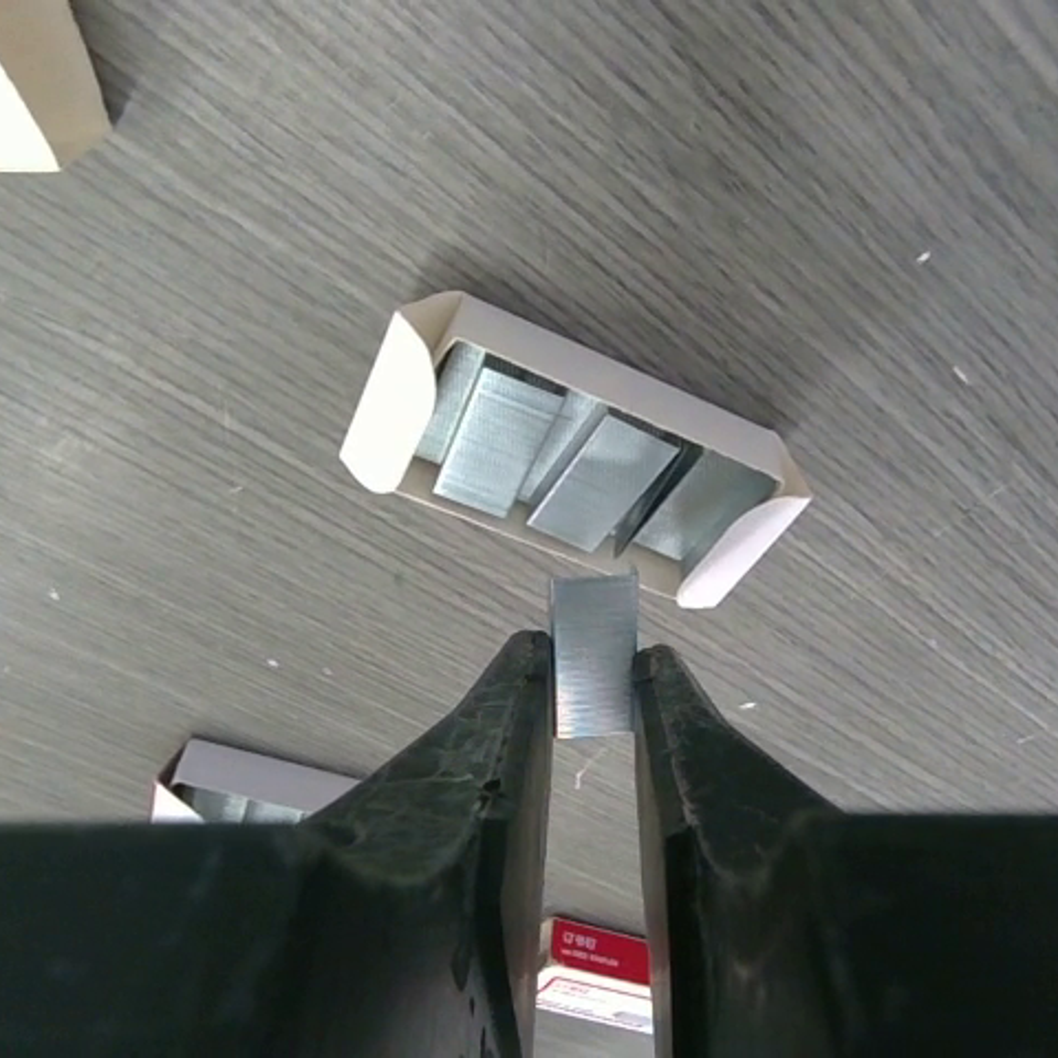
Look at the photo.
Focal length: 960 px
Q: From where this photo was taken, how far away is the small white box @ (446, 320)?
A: 0.130 meters.
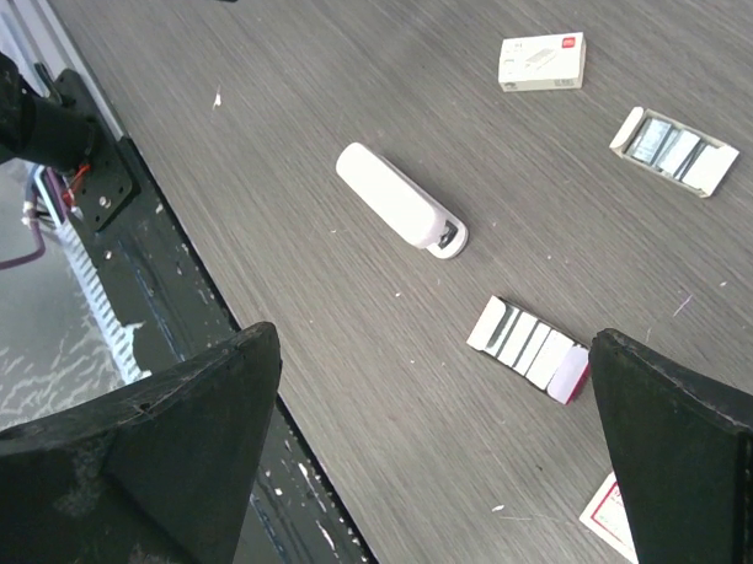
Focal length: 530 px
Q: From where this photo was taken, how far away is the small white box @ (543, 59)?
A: 0.348 meters.
